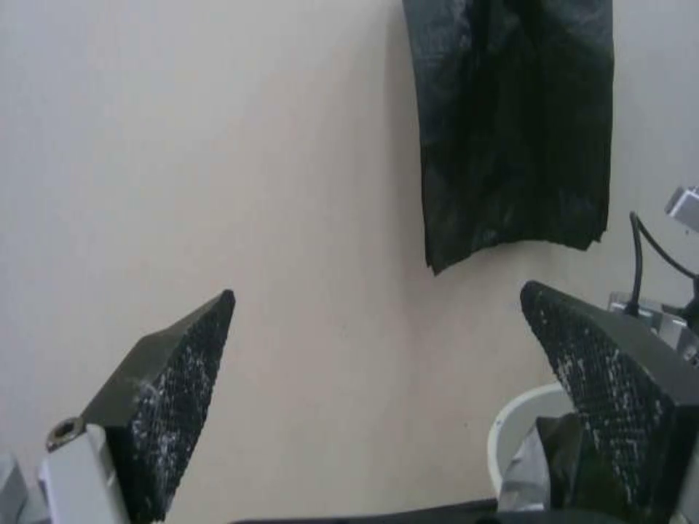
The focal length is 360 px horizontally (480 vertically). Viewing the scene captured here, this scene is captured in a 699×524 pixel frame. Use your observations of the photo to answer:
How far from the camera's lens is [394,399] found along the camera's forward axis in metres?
0.584

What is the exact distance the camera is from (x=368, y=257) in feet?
1.732

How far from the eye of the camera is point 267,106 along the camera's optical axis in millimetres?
454

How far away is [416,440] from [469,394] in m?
0.106

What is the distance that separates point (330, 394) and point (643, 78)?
23.12 inches

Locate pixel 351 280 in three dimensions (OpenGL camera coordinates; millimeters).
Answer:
(5, -17, -532)

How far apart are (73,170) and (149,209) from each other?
0.095 metres

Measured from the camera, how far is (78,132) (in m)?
0.433

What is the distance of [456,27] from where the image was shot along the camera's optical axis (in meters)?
0.445

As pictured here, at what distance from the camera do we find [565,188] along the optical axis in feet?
1.611

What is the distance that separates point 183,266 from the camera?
0.488m

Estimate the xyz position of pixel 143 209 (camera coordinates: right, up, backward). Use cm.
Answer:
(-26.8, 5.5, -46.2)

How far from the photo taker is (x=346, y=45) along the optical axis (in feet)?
1.499

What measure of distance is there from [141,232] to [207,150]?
123 mm

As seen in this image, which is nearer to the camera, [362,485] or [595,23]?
[595,23]

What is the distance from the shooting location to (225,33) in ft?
1.401

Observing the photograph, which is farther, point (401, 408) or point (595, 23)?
point (401, 408)

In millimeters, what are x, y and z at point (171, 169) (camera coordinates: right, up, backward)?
(-228, 93, -455)

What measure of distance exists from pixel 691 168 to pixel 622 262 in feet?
0.471

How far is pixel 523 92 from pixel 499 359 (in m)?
0.314

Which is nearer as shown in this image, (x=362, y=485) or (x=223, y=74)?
(x=223, y=74)
